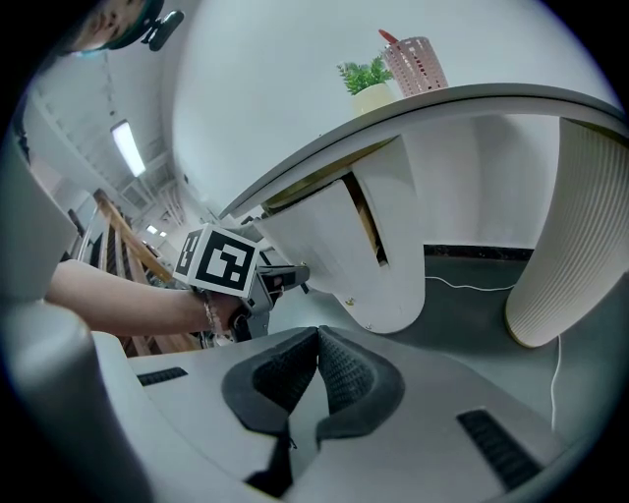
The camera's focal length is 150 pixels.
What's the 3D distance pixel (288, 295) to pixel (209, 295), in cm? Roughly 116.4 centimeters.
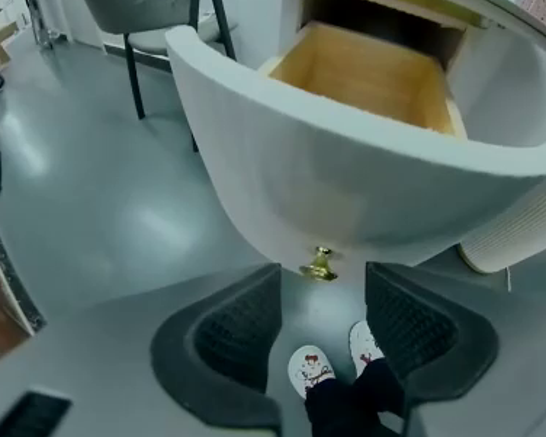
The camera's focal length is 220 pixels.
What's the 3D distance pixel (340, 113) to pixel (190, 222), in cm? Roughly 85.7 centimeters.
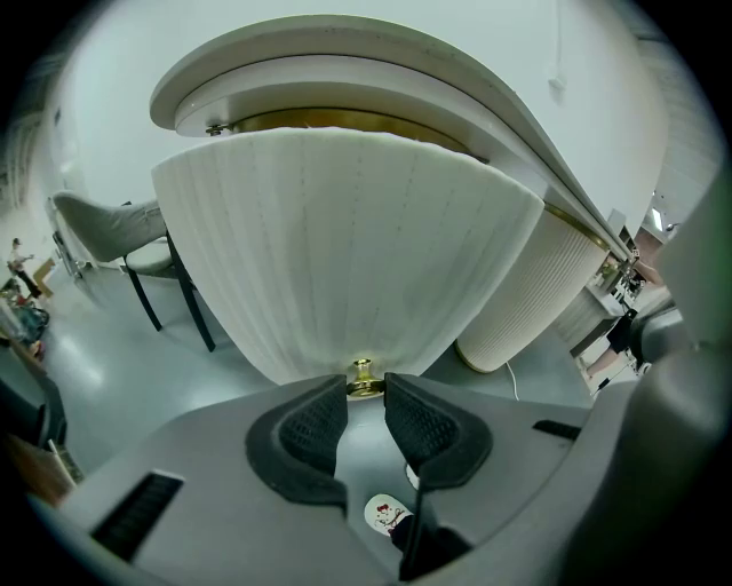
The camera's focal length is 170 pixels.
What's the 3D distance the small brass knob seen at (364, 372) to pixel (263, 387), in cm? Roughly 70.1 centimeters.
